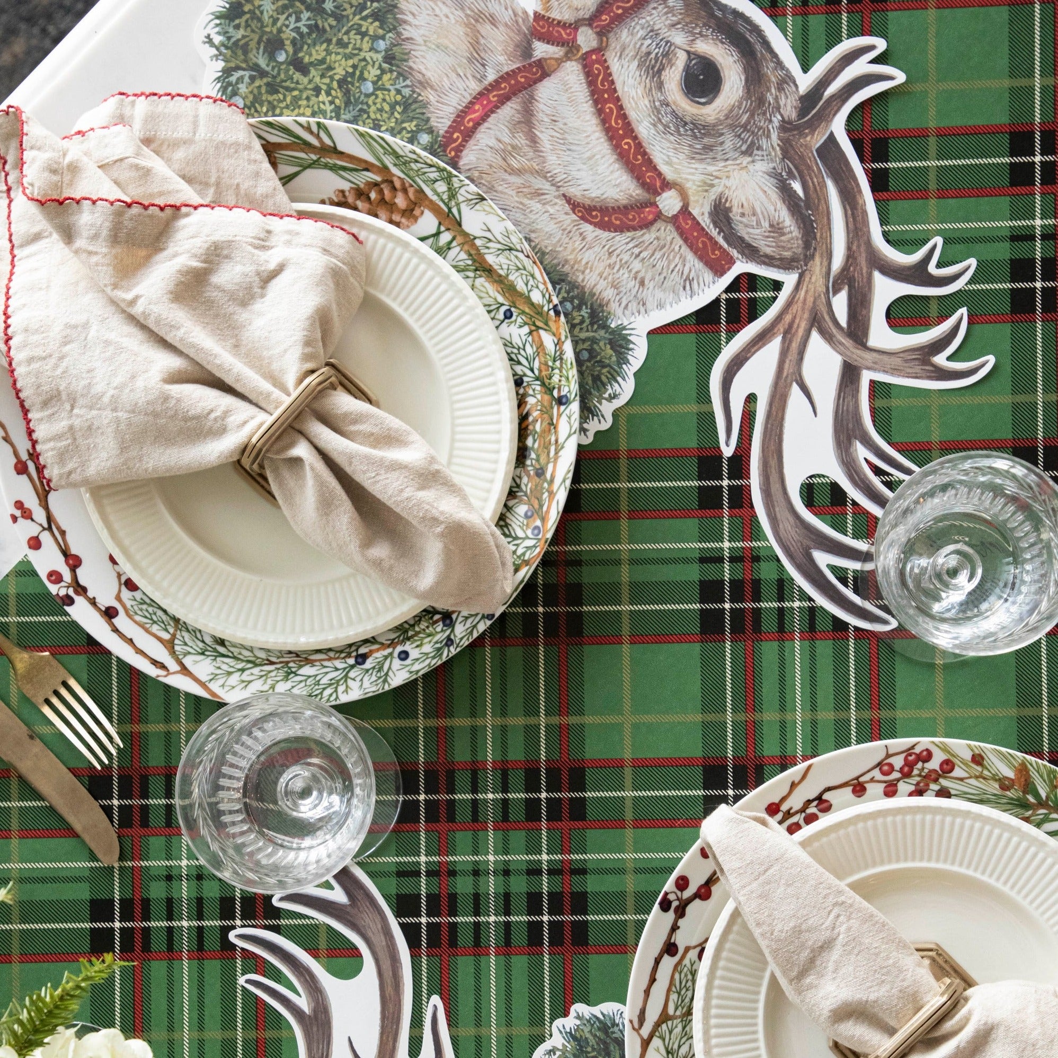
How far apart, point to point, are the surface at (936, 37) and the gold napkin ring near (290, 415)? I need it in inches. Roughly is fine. roughly 14in
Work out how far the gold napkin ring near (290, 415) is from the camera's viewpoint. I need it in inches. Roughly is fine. roughly 25in
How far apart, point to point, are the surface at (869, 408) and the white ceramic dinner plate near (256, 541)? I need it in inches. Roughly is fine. roughly 12in
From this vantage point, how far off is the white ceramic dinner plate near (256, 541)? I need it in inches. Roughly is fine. roughly 27in
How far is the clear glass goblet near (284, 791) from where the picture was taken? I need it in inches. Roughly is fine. roughly 28in
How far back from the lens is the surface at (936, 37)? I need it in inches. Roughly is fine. roughly 27in
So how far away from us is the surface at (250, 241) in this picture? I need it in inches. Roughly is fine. roughly 25in
